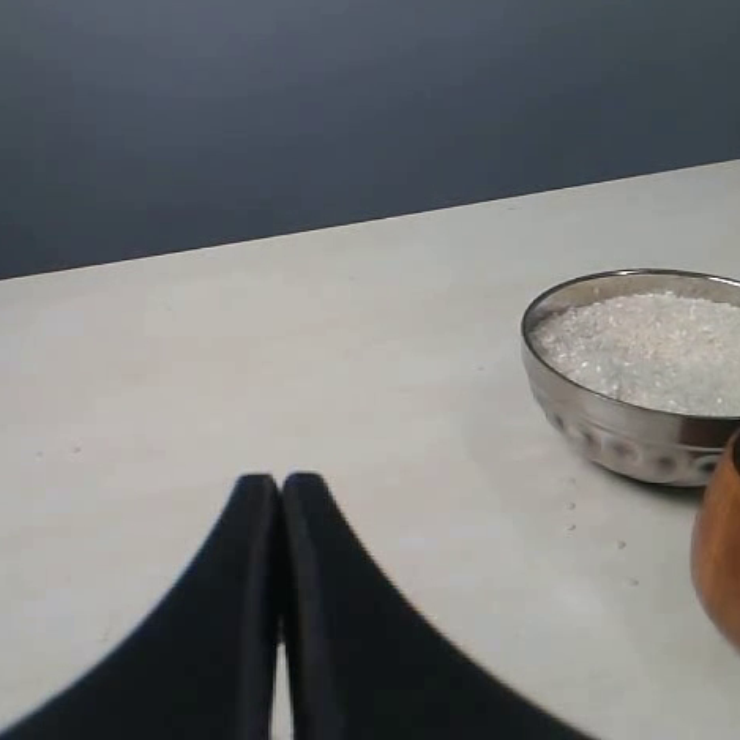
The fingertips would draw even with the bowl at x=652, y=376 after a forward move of 9.2 inches.
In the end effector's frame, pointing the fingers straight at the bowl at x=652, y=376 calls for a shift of 7.0 inches to the right and 3.1 inches down.
